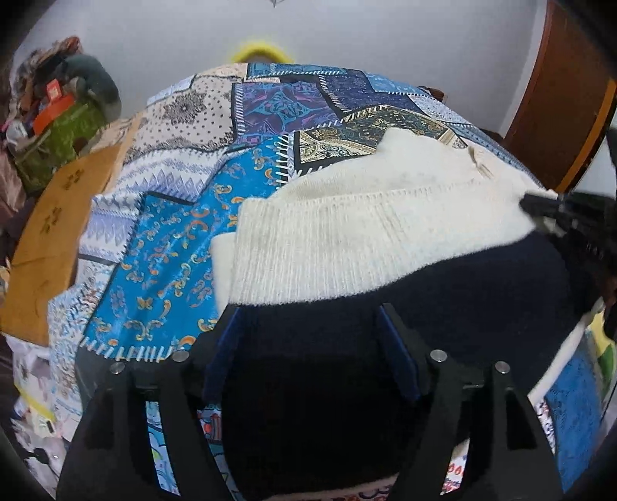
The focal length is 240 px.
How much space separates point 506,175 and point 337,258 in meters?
0.24

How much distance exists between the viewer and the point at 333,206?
15.8 centimetres

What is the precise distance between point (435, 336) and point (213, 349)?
105 mm

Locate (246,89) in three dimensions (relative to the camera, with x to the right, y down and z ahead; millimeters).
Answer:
(-132, -338, 409)

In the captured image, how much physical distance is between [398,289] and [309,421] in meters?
0.08

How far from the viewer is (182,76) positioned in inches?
35.15

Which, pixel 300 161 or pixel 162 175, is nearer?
pixel 300 161

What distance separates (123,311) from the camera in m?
0.16

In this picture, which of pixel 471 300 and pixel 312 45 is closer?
pixel 471 300

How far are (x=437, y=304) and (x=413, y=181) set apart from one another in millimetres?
101

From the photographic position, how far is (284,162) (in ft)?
0.76

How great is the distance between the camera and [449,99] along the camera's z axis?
4.214 ft

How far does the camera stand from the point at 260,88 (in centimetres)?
41.6

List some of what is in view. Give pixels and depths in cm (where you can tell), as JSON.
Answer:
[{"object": "tan wooden board", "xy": [50, 215]}, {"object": "door", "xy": [558, 96]}, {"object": "patchwork bedspread", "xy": [173, 262], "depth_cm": 17.8}]

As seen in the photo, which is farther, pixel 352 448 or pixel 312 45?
pixel 312 45

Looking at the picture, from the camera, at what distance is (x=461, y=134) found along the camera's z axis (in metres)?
0.30

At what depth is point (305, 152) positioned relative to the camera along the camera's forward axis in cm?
23.4

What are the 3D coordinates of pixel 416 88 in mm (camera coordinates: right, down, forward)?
(301, -447, 502)
